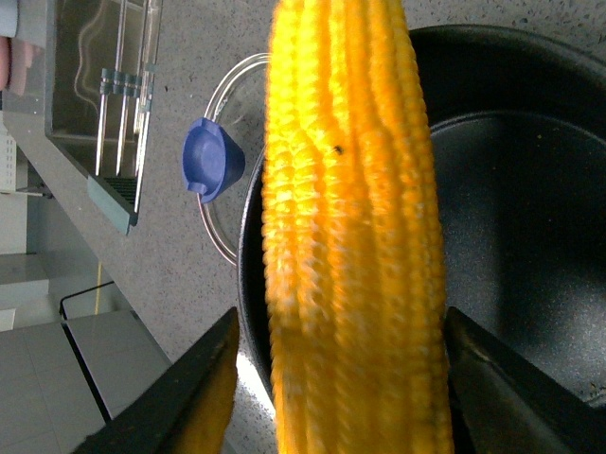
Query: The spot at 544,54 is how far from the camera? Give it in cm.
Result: approx. 9.2 cm
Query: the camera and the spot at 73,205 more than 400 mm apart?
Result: yes
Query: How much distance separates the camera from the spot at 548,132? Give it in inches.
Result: approx. 5.9 in
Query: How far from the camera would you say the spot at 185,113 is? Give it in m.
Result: approx. 0.378 m
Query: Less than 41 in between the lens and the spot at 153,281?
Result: yes
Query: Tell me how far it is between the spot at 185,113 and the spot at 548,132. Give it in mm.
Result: approx. 325 mm
